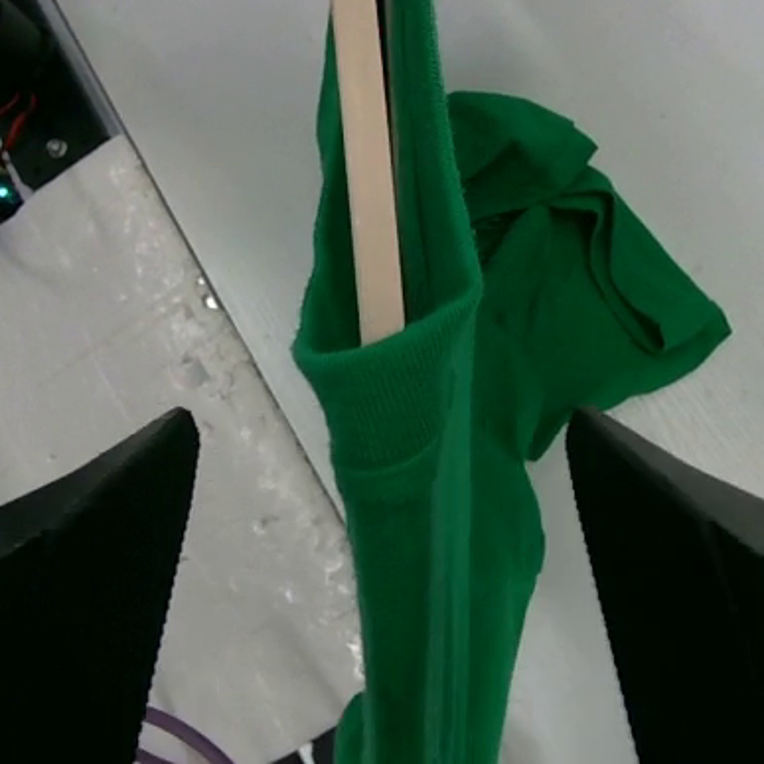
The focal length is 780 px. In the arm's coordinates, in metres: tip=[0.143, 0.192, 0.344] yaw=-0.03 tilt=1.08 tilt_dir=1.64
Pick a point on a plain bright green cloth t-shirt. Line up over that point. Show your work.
Plain bright green cloth t-shirt: at (547, 306)
Where the gripper would land: (383, 397)
Offset right in the image ≈ 0.040 m
Offset up in the image ≈ 0.081 m
Image right, in the arm's axes = (cos(yaw), sin(yaw)) = (cos(-0.03), sin(-0.03)) = (1.000, -0.030)
Image up, in the arm's axes = (-sin(yaw), cos(yaw)) = (0.030, 1.000)
Move = offset right × image right + offset up × image up = 0.040 × (1.000, -0.030) + 0.081 × (0.030, 1.000) = (0.042, 0.080) m
Goal = tip + move = (0.143, 0.192) + (0.042, 0.080) = (0.185, 0.272) m
Distance to move = √(0.042² + 0.080²) = 0.090 m
Already lined up (within 0.02 m)? 0.090 ≥ 0.02, so no
